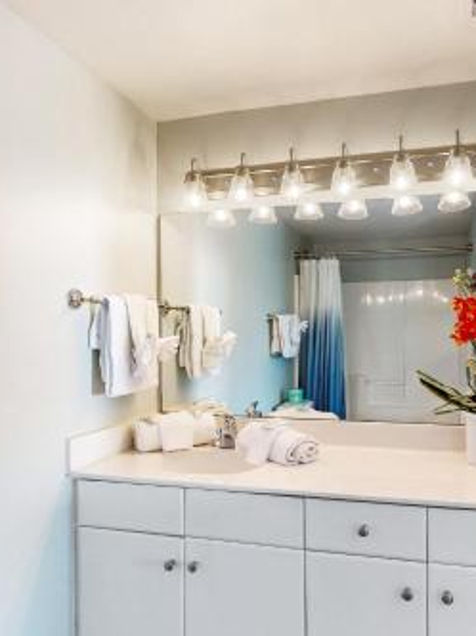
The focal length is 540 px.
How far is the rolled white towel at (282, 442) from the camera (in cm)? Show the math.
Opposite edges: (235, 442), (318, 445)
Physical span ≈ 29.6 cm
Span in pixels = √((318 − 235)² + (445 − 442)²) = 83 px
Distance = focal length × physical span / span in pixels = 540 × 29.6 / 83 = 192.6 cm
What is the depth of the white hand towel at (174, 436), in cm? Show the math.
Opposite edges: (159, 436), (194, 436)
Physical span ≈ 13.8 cm
Span in pixels = 194 − 159 = 35 px
Distance = focal length × physical span / span in pixels = 540 × 13.8 / 35 = 212.9 cm
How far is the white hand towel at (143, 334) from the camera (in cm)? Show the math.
Opposite edges: (140, 295), (149, 384)
Physical span ≈ 33.3 cm
Span in pixels = √((149 − 140)² + (384 − 295)²) = 89 px
Distance = focal length × physical span / span in pixels = 540 × 33.3 / 89 = 202.0 cm
